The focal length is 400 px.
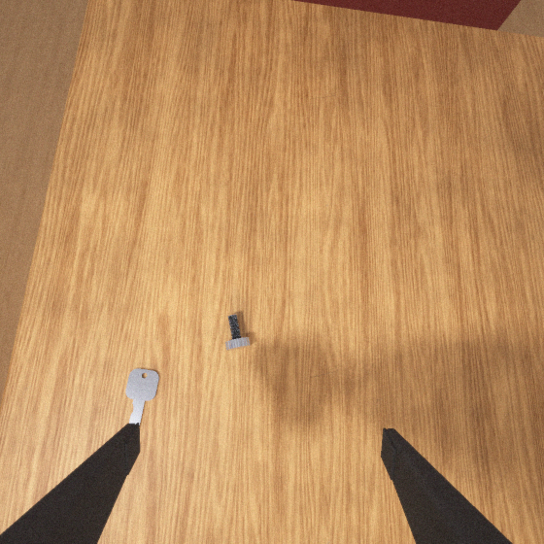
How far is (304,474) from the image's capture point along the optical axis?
30.0cm

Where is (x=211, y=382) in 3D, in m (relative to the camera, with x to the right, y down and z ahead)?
(-0.047, 0.086, 0.310)

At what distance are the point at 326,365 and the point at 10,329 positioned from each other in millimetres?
1165

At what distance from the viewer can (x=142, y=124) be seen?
1.195 feet

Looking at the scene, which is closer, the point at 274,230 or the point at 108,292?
the point at 108,292

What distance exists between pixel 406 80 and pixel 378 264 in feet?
0.692

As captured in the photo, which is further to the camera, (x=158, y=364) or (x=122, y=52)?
(x=122, y=52)

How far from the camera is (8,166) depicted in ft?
4.243

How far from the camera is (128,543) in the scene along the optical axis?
274 mm

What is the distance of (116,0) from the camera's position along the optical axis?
0.399 m

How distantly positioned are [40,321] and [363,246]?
0.274 m

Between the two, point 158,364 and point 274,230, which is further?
point 274,230

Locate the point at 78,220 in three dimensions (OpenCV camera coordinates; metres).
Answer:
(-0.162, -0.044, 0.332)

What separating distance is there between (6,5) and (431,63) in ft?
5.652

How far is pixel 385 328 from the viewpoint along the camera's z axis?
1.115 feet

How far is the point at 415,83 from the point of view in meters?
0.419

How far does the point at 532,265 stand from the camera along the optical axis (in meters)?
0.375
